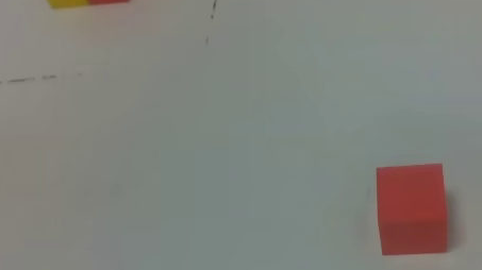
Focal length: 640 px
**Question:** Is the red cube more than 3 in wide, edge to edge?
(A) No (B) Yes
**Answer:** (A) No

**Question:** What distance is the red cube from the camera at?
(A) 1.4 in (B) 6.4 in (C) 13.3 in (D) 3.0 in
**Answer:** (C) 13.3 in

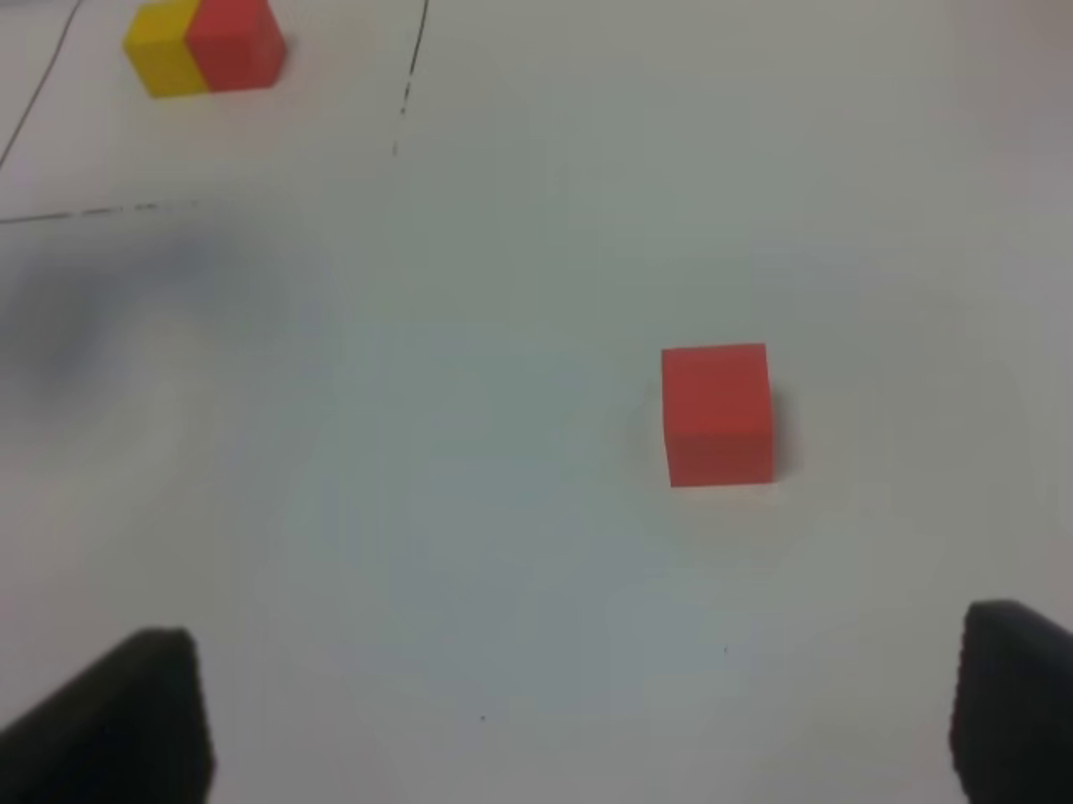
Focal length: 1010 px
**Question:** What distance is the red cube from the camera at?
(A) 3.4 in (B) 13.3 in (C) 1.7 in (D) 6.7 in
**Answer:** (B) 13.3 in

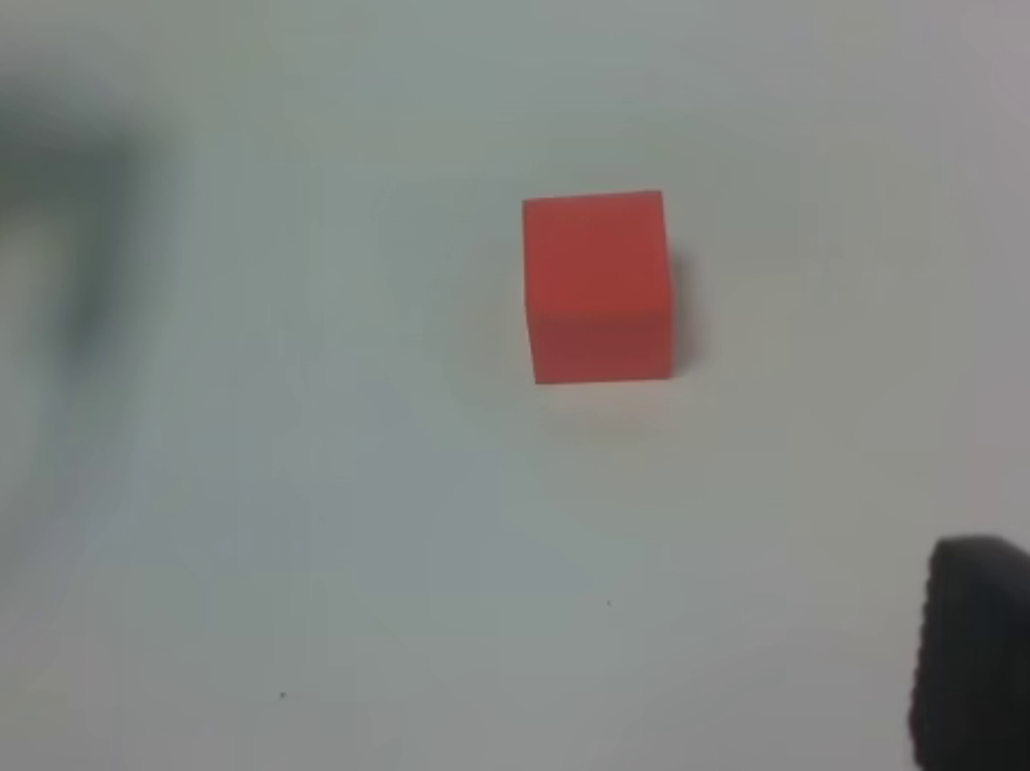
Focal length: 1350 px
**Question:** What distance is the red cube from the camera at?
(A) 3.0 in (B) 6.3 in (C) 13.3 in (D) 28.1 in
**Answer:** (C) 13.3 in

